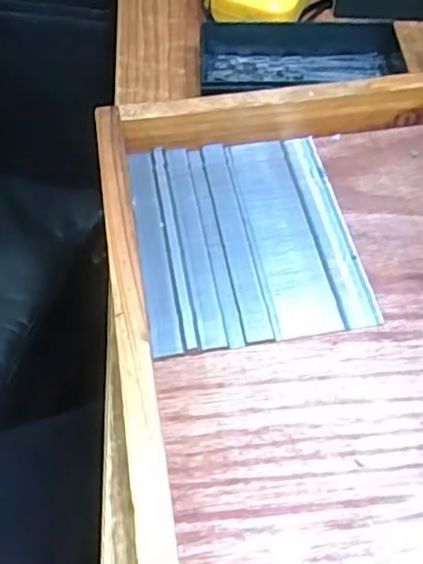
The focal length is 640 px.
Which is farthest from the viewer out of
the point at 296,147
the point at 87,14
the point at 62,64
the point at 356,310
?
the point at 62,64

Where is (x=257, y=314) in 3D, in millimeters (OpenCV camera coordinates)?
(21, 15, 288)

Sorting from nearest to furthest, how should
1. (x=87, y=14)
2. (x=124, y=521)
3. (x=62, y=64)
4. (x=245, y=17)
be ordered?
(x=124, y=521) < (x=245, y=17) < (x=87, y=14) < (x=62, y=64)

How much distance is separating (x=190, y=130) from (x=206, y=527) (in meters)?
0.20

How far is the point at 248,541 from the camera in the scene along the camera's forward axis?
0.768ft

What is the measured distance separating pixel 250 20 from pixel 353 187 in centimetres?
14.0

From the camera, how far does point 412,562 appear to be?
22.9cm

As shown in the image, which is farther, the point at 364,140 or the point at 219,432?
the point at 364,140

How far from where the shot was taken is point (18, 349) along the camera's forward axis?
710mm

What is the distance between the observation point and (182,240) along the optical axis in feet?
1.02

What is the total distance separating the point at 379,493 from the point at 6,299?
0.58 m

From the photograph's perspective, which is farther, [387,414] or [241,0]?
[241,0]

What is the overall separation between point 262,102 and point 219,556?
218 mm

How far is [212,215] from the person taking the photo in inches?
12.65

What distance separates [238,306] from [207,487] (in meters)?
0.08

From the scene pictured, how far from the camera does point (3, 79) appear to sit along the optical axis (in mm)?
872

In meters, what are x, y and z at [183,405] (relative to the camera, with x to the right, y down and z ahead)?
(-0.011, 0.050, 0.264)

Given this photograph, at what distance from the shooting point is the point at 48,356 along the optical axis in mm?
705

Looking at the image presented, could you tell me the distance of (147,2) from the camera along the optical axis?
0.44 m

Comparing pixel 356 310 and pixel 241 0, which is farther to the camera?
pixel 241 0

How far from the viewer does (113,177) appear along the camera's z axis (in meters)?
0.30

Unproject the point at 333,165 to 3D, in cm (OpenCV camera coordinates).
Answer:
(6.6, -6.4, 34.3)

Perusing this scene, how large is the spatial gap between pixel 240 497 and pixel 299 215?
0.14m
